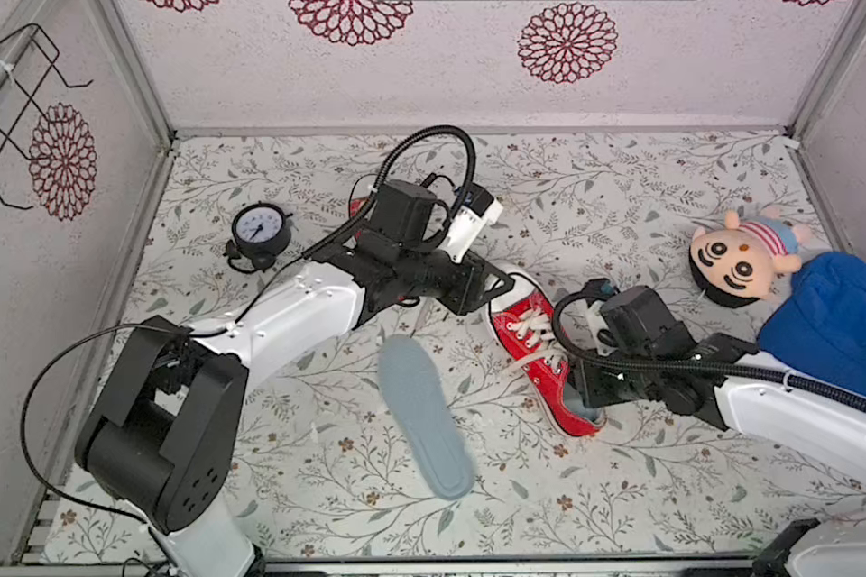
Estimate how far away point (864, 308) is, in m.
0.967
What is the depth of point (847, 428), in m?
0.507
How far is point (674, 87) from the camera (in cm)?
122.0
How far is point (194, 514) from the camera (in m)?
0.488
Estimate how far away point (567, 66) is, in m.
1.190
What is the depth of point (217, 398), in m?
0.459
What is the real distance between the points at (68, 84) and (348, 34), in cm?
42.7
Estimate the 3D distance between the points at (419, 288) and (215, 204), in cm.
53.3
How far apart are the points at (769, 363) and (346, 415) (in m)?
0.543
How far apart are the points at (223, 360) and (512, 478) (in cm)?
50.0
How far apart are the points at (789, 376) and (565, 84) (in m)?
0.741
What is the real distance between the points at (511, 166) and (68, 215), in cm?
70.5
